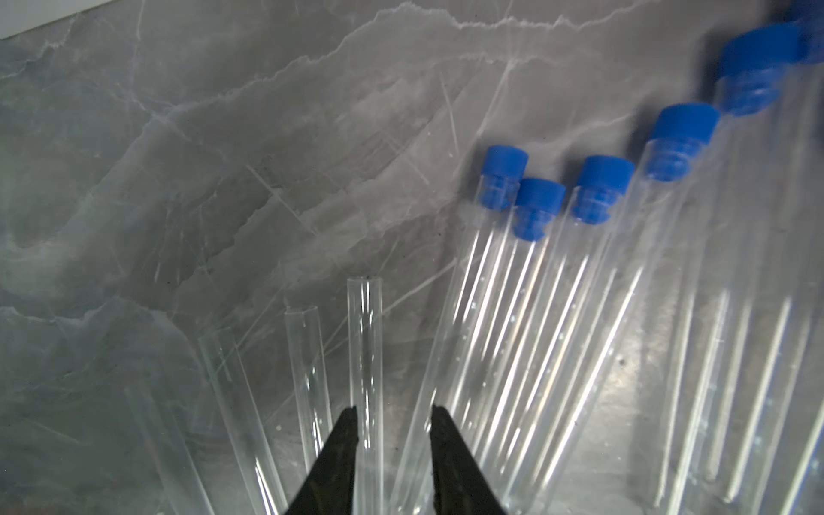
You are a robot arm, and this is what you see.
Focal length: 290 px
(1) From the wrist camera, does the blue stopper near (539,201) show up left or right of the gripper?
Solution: right
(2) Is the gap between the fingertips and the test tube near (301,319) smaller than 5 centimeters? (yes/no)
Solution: No
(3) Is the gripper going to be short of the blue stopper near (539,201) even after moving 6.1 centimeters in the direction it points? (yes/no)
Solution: No
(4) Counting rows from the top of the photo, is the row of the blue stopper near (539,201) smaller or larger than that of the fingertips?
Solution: Smaller
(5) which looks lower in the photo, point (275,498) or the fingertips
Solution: Point (275,498)
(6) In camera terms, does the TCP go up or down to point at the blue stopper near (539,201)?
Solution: up
